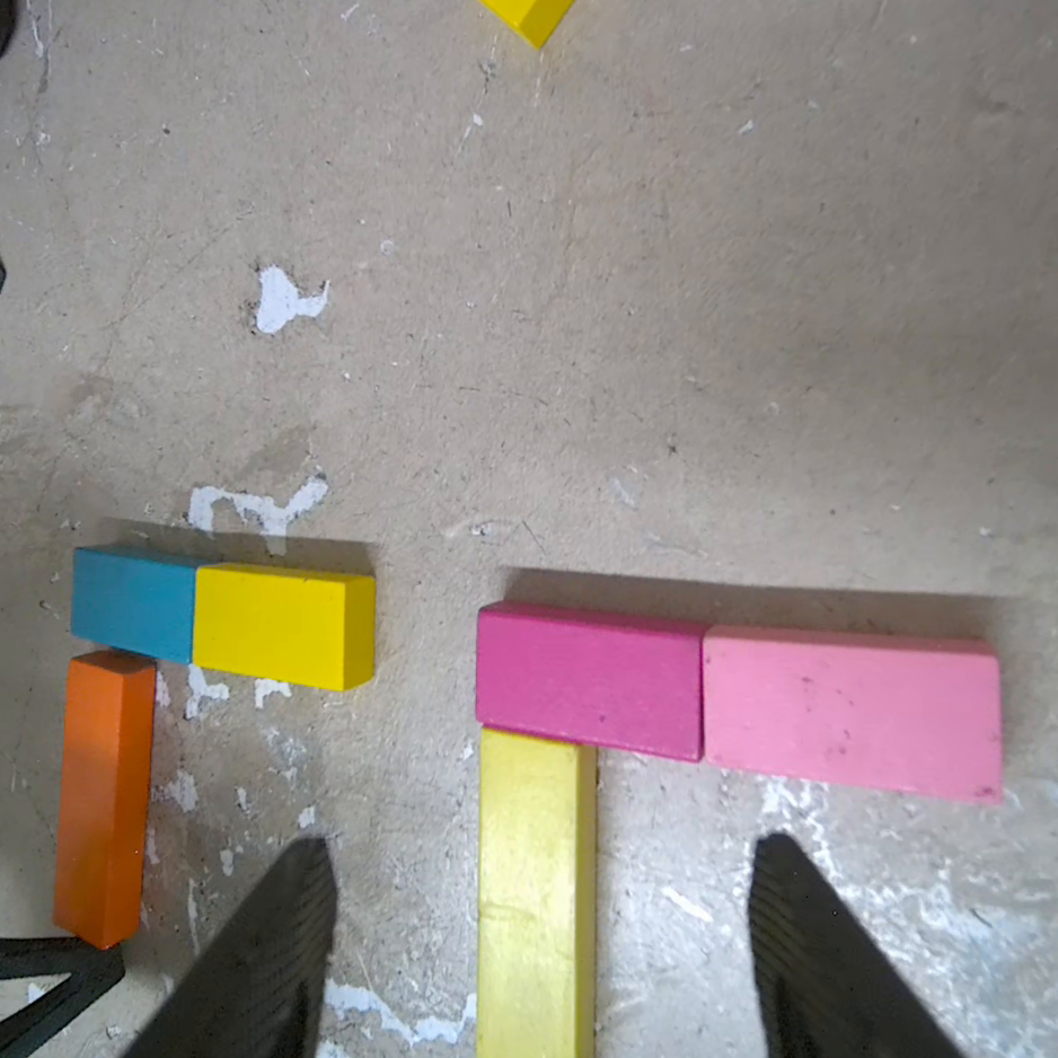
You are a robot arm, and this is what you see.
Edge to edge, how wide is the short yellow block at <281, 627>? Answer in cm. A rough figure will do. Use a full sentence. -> The true width of the short yellow block at <281, 627> is 3 cm.
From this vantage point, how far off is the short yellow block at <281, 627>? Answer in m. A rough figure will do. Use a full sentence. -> Along the camera's viewing axis, the short yellow block at <281, 627> is 0.23 m out.
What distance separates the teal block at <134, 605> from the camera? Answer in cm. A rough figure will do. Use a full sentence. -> From the viewpoint of this photo, the teal block at <134, 605> is 26 cm away.
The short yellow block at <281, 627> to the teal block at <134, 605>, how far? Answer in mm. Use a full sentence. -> The estimated distance from the teal block at <134, 605> to the short yellow block at <281, 627> is 64 mm.
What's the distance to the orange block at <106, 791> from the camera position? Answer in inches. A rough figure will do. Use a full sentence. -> Relative to the camera, the orange block at <106, 791> sits at a depth of 10 in.
